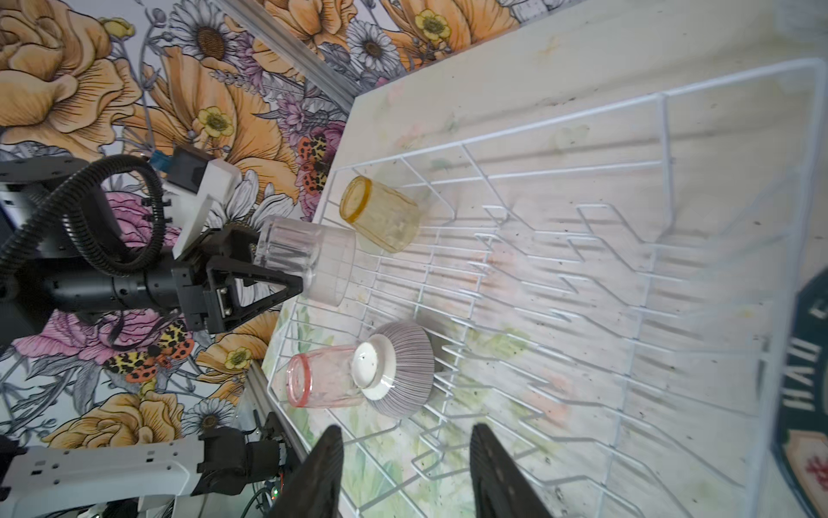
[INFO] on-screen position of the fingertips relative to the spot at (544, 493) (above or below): above
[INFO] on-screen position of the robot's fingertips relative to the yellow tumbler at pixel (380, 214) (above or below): below
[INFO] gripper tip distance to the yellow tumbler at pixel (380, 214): 32 cm
